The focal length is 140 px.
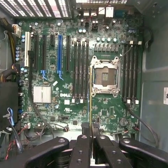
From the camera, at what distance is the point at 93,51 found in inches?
13.85

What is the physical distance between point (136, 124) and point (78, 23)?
0.980ft

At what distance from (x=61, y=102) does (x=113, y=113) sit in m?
0.14

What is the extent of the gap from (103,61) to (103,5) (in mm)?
129

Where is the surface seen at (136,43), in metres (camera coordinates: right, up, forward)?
(0.127, 0.099, 0.337)

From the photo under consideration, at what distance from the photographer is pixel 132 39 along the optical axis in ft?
1.15

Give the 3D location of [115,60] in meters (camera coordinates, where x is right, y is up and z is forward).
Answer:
(0.078, 0.058, 0.349)

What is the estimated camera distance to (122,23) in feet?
1.15

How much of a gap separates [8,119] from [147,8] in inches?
13.87

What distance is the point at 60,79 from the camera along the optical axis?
35.4 cm

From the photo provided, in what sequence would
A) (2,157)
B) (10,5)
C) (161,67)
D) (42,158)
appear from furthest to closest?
(2,157), (10,5), (161,67), (42,158)

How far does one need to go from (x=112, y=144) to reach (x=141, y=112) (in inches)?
10.92

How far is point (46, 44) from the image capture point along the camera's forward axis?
1.155 feet

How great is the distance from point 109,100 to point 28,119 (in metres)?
0.22

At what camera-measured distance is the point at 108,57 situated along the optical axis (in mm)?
352

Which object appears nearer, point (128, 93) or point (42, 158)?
point (42, 158)

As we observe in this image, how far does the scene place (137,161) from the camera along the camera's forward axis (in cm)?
9.4

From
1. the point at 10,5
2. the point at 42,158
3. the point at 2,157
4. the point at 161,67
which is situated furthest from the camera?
the point at 2,157

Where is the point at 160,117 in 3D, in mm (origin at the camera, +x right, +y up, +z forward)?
(145, -64, 261)

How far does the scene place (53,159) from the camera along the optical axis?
9.5 cm

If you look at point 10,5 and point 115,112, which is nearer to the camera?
point 10,5

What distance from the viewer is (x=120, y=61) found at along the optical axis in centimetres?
35.2

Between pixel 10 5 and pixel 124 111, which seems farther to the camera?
pixel 124 111
